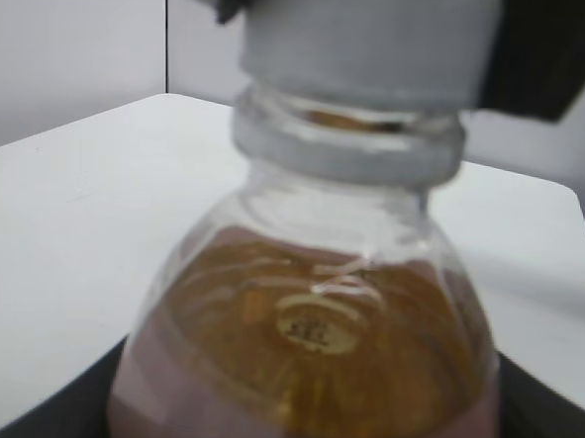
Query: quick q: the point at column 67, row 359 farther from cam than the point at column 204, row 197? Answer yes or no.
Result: no
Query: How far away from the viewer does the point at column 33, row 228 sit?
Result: roughly 0.374 m
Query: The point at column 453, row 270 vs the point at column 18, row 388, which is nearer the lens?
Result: the point at column 18, row 388
